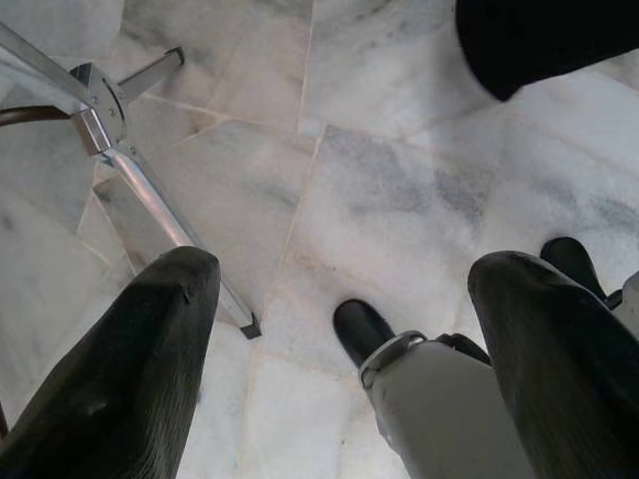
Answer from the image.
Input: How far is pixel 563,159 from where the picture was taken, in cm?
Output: 65.4 centimeters
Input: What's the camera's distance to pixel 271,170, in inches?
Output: 26.7 inches
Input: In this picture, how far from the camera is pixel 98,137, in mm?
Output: 364 millimeters
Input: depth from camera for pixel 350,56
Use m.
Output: 0.688 meters
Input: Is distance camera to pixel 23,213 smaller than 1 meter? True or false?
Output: true
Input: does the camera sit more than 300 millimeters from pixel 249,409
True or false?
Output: true
